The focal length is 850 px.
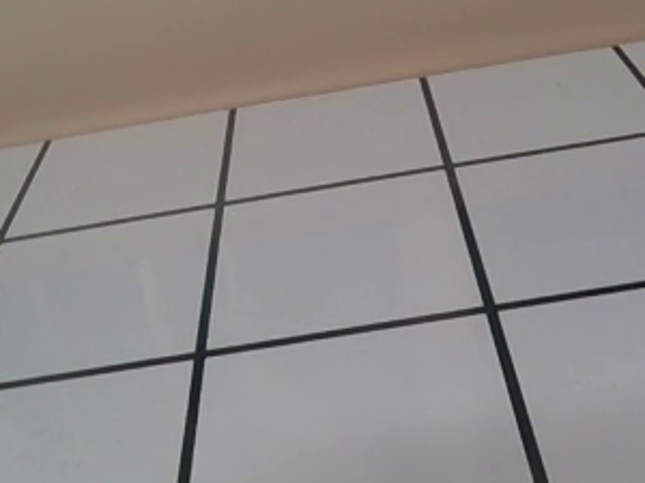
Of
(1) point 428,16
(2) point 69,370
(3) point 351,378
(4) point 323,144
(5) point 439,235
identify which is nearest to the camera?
(3) point 351,378

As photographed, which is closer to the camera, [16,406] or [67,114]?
[16,406]

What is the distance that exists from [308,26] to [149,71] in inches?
3.57

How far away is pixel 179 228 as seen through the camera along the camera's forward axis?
1.199ft

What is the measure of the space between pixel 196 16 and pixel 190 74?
3.2 centimetres

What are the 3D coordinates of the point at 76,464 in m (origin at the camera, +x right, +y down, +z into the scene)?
(-0.075, 0.068, 0.258)

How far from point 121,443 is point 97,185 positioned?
178 millimetres

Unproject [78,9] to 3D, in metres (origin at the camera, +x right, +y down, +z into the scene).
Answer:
(-0.127, -0.120, 0.465)

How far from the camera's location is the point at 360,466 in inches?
9.33

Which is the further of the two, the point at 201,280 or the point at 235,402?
the point at 201,280

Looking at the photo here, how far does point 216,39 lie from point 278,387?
10.08 inches

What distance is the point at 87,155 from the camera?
440 millimetres

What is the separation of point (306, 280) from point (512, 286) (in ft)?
0.250

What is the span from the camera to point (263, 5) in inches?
18.20

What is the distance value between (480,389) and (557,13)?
276mm

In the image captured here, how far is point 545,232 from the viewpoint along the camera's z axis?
31.6 centimetres

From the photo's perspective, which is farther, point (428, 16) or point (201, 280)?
point (428, 16)

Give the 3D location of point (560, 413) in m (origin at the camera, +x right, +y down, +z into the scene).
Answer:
(0.069, 0.050, 0.240)

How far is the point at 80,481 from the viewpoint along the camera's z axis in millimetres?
252

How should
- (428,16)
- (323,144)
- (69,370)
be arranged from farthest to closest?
(428,16)
(323,144)
(69,370)

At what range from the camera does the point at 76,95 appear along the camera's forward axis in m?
0.486

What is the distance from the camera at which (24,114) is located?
492 mm

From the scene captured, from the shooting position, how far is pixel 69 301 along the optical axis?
333 millimetres
